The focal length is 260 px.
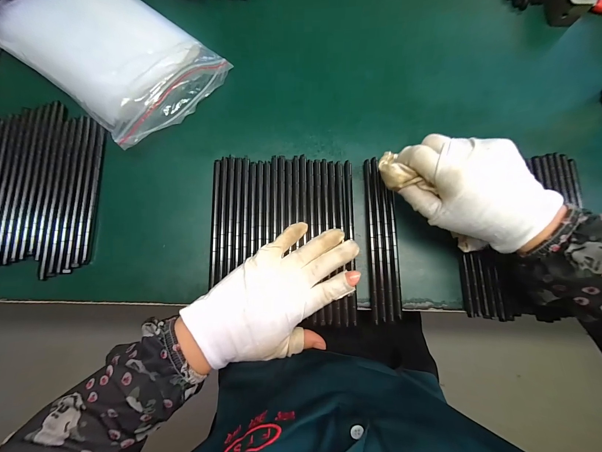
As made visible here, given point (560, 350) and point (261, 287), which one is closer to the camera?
point (261, 287)

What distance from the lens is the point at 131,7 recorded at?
32.3cm

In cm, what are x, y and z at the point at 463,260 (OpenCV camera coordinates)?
(17.2, 3.7, 27.6)

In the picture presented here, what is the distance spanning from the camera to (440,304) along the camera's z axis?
0.27m

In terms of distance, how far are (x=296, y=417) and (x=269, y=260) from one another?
0.455 feet

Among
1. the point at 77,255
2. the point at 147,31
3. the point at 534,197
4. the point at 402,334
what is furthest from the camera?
the point at 402,334

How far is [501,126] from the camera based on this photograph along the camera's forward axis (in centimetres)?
30.3

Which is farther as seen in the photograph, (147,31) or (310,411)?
(147,31)

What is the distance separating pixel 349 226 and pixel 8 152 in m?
0.38

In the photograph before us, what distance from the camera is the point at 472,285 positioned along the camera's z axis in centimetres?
27.0

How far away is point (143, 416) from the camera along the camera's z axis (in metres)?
0.20

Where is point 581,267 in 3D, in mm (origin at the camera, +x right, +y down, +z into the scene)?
(196, 29, 181)

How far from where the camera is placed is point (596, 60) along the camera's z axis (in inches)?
13.29

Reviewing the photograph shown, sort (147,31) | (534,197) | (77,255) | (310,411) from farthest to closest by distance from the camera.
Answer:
(147,31)
(77,255)
(310,411)
(534,197)

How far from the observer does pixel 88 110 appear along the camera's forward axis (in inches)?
11.57

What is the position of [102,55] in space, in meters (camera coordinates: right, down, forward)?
(-0.210, -0.180, 0.287)

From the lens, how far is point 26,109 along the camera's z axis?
30.9 centimetres

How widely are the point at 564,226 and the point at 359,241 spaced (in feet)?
0.53

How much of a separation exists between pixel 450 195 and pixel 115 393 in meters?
0.30

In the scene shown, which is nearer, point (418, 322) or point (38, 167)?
point (38, 167)

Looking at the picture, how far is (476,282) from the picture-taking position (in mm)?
270

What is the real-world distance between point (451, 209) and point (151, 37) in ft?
1.22

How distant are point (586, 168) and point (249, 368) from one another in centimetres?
50.5
